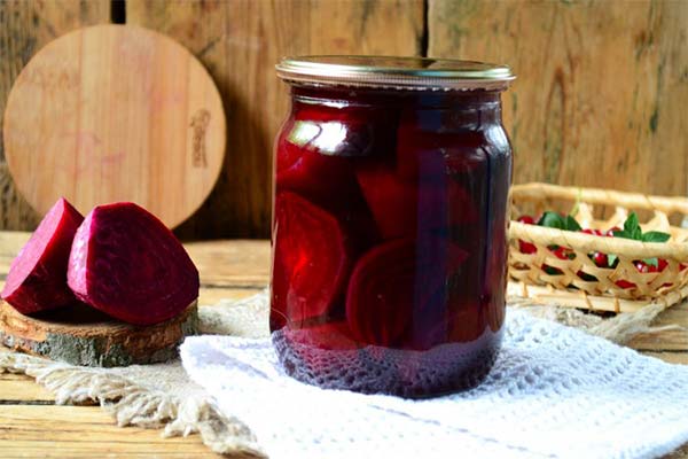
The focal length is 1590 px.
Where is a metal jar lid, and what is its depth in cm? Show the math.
Position in the image: (396, 74)
Endpoints: (276, 69), (515, 76)
Size in the image = √((515 - 276)² + (76 - 69)²) = 239 px
Real size ≈ 8.6 cm
Depth = focal length × real size / size in the image = 1590 × 8.6 / 239 = 57.2 cm
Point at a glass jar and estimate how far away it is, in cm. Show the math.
Position in the image: (391, 224)
Endpoints: (384, 391), (396, 59)
Size in the image = √((396 - 384)² + (391 - 59)²) = 332 px
Real size ≈ 12.2 cm
Depth = focal length × real size / size in the image = 1590 × 12.2 / 332 = 58.4 cm
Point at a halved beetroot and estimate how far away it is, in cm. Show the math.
Position in the image: (306, 261)
Endpoints: (299, 327), (306, 200)
Size in the image = √((306 - 299)² + (327 - 200)²) = 127 px
Real size ≈ 4.8 cm
Depth = focal length × real size / size in the image = 1590 × 4.8 / 127 = 60.1 cm
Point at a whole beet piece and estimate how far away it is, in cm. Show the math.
Position in the image: (131, 265)
Endpoints: (78, 228), (187, 305)
Size in the image = √((187 - 78)² + (305 - 228)²) = 133 px
Real size ≈ 5.4 cm
Depth = focal length × real size / size in the image = 1590 × 5.4 / 133 = 64.6 cm
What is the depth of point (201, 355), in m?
0.625
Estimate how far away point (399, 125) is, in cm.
57.2
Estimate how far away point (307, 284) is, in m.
0.593
